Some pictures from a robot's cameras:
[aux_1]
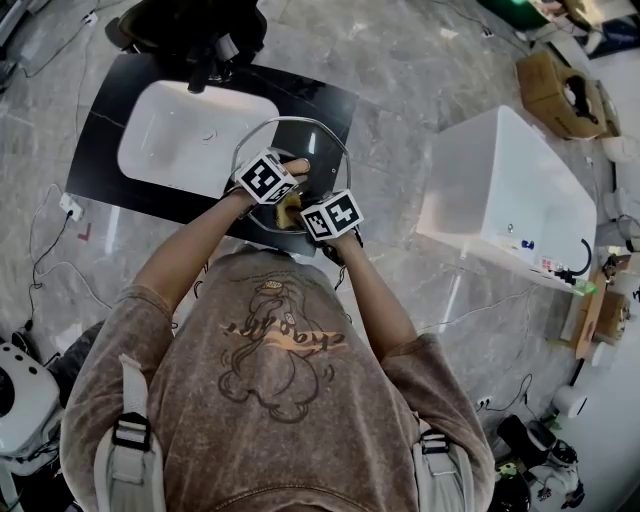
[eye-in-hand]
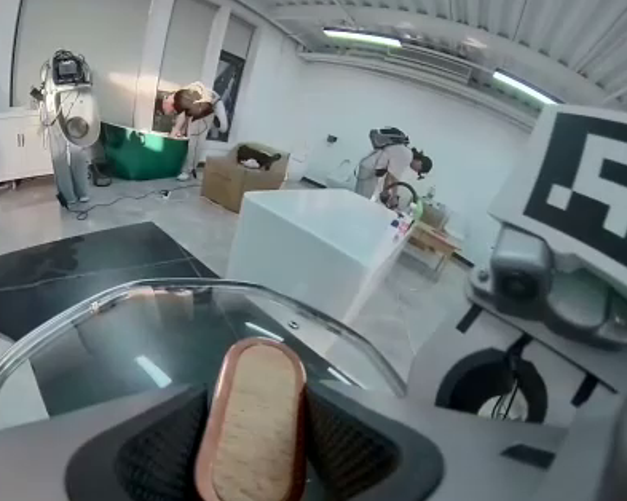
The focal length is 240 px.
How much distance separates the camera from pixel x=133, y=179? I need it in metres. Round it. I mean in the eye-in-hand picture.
The depth is 2.2 meters.
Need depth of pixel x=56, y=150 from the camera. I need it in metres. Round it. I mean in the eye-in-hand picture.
Somewhere near 1.1 meters.
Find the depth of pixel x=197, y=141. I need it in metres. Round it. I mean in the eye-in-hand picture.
2.8 meters or so.
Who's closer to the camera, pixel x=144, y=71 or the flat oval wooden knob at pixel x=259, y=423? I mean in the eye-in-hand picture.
Looks like the flat oval wooden knob at pixel x=259, y=423.
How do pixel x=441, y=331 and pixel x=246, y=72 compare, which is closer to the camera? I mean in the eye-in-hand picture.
The closer one is pixel x=441, y=331.
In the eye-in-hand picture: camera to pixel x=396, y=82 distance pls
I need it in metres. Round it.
3.7 meters, roughly.
